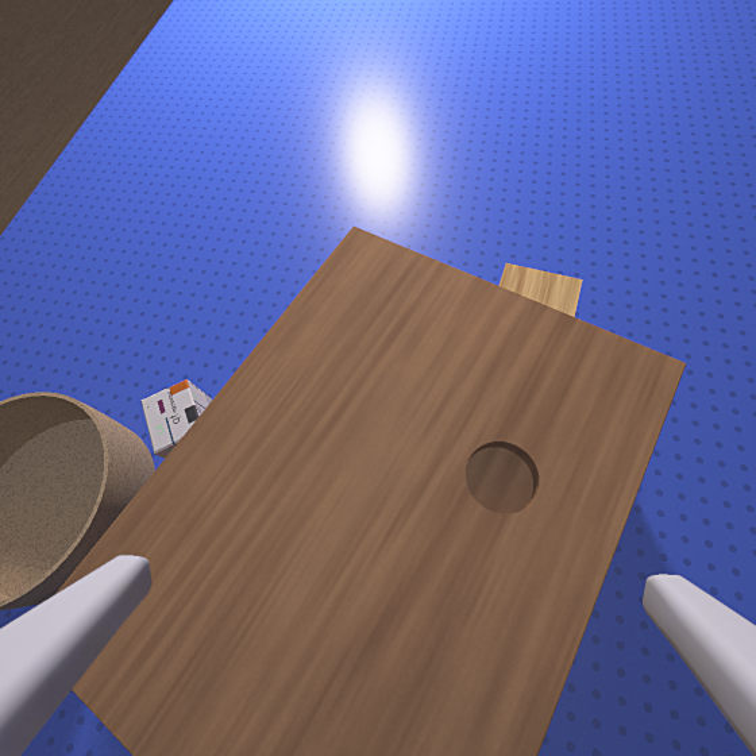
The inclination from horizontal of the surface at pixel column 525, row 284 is 0 deg.
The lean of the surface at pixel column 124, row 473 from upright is 2 deg.
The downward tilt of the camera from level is 65 deg.
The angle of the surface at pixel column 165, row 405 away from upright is 90 deg.
